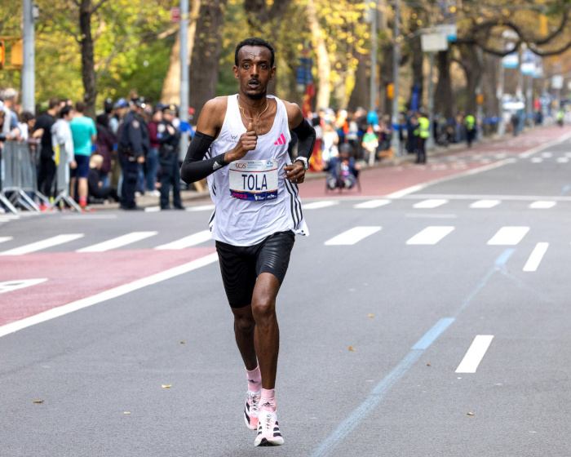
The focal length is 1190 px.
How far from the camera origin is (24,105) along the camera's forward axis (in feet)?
74.4

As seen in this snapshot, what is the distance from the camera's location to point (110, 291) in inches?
454

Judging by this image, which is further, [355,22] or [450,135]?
[450,135]

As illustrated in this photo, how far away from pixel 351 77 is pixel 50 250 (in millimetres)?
46811

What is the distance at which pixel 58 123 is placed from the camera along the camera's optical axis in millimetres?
19531

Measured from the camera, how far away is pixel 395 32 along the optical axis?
151ft

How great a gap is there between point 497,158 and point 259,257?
42.9 m

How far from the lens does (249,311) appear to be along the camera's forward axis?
20.2 feet

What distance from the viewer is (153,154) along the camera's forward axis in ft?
76.4

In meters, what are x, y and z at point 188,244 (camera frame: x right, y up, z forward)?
(-1.30, -0.21, 15.80)

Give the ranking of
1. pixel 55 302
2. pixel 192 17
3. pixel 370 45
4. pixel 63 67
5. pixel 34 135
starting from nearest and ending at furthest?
pixel 55 302, pixel 34 135, pixel 192 17, pixel 370 45, pixel 63 67

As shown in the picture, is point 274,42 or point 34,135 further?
point 274,42

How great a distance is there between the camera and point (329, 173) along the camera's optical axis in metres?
26.6

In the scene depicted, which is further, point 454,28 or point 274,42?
point 454,28

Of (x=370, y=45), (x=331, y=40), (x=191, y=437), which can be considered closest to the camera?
(x=191, y=437)

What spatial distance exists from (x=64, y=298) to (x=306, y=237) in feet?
18.8

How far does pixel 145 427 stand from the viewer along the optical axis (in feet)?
20.5

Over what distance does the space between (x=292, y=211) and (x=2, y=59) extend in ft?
55.2

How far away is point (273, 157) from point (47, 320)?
14.7ft

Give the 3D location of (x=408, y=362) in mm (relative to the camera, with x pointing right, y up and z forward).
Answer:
(836, -913, 8086)

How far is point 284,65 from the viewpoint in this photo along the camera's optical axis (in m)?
48.7

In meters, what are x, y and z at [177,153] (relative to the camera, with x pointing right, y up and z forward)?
(-1.87, 1.30, 20.52)

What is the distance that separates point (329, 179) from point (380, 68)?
32598mm
